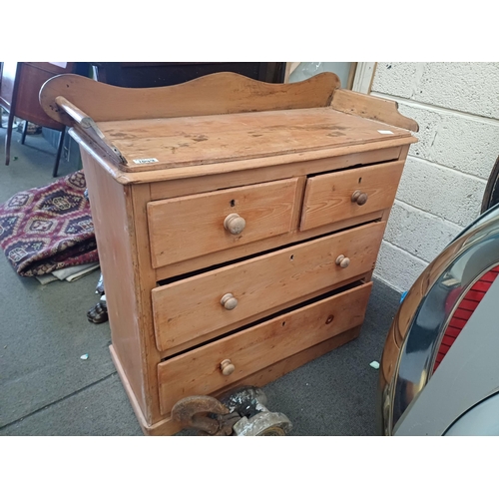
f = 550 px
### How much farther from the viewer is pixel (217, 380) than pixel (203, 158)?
About 0.34 m further away.

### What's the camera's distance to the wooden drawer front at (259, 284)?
Depth: 1.61 m.

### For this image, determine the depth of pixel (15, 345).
Approximately 1.99 m.

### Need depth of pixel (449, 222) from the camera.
It's 2.14 m away.

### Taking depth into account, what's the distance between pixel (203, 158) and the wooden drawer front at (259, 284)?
My estimate is 0.44 m.

